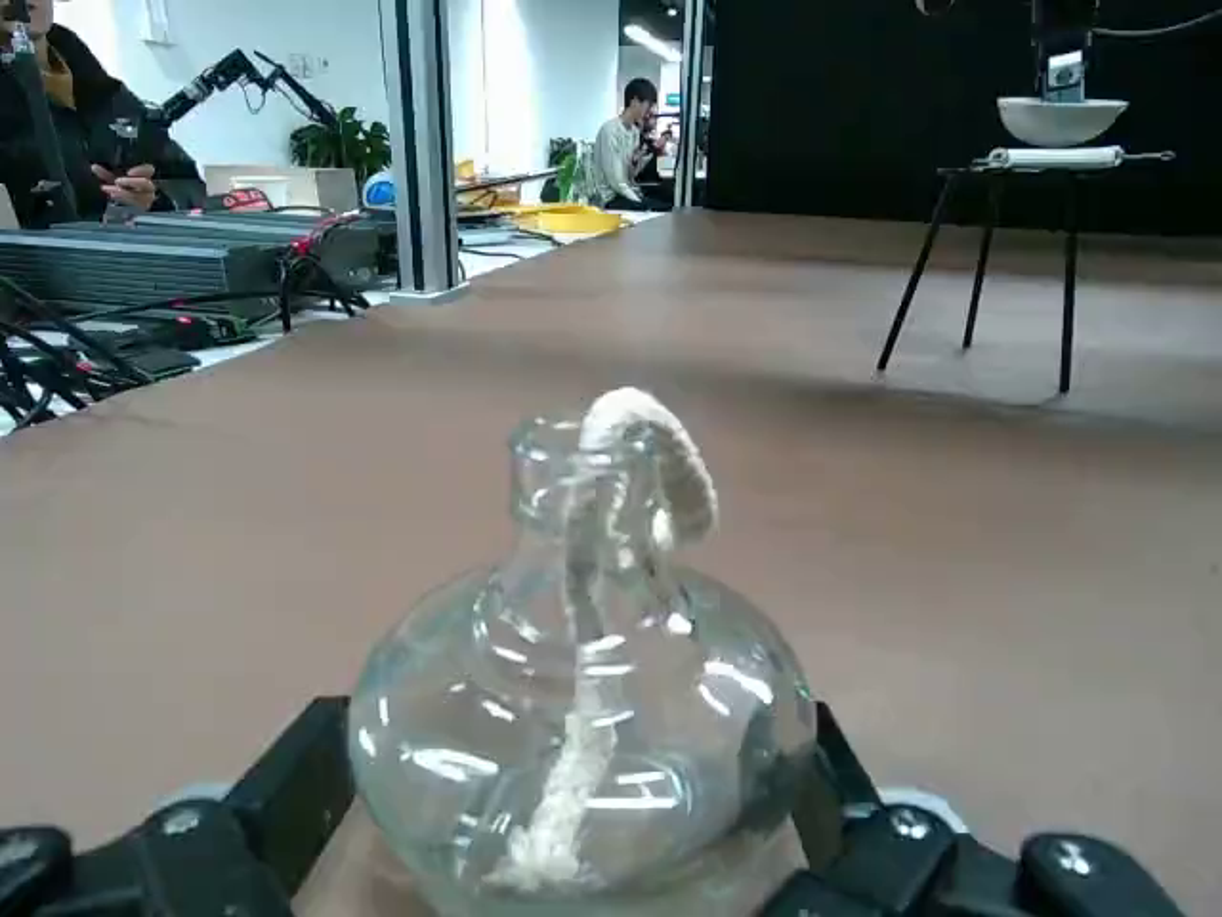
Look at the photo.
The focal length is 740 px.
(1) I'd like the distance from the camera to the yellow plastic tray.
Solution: Approximately 129.9 cm.
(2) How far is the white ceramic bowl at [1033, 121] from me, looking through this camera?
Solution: Approximately 41.3 cm.
